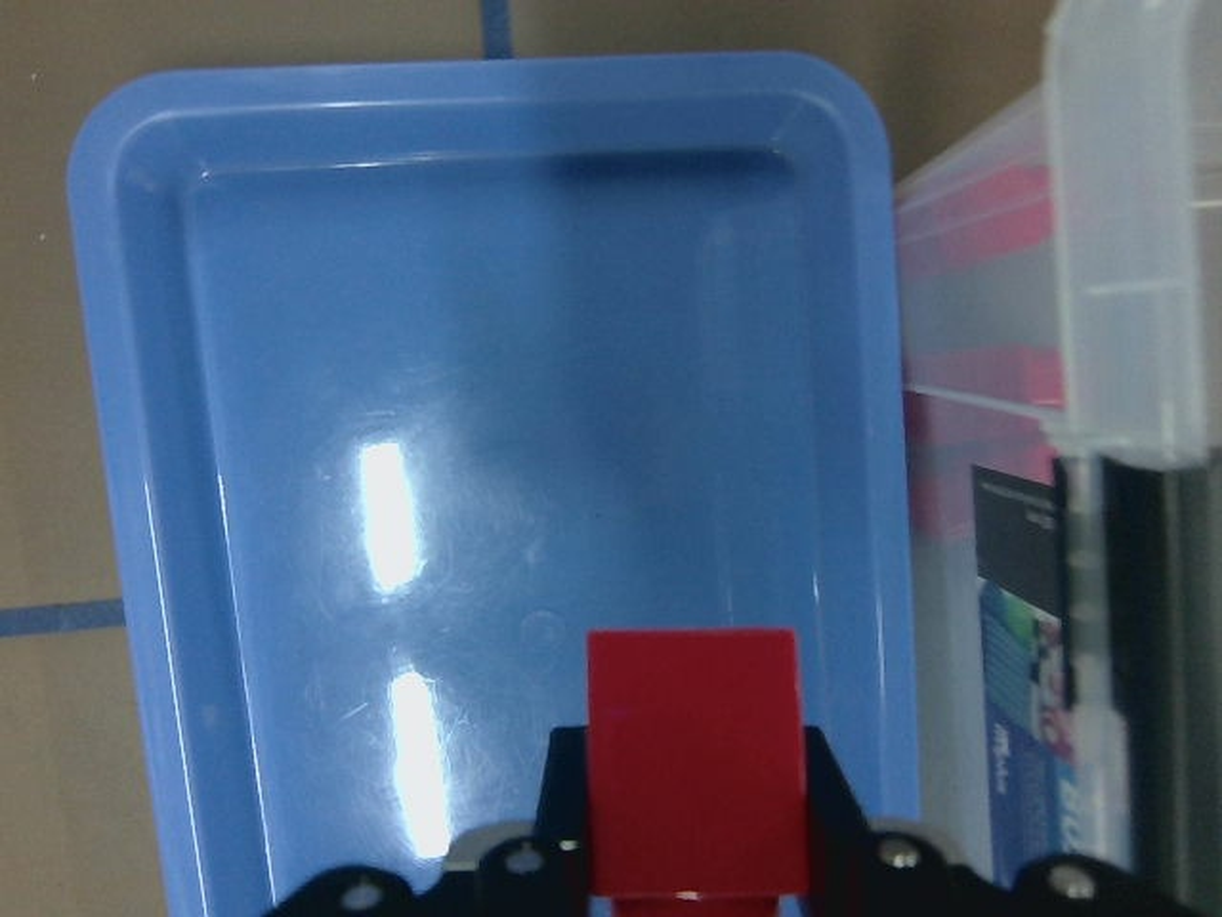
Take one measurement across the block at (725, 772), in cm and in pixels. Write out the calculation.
True span ≈ 3.4 cm
Opposite edges: (587, 772), (806, 772)
Apparent span = 806 − 587 = 219 px
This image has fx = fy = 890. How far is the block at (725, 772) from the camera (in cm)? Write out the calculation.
Depth = focal length × true span / apparent span = 890 × 3.4 / 219 = 13.8 cm
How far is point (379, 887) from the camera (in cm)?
10.7
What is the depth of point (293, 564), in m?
0.316
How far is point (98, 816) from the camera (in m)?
0.315
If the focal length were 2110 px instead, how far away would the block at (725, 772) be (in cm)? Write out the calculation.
Depth = focal length × true span / apparent span = 2110 × 3.4 / 219 = 32.8 cm
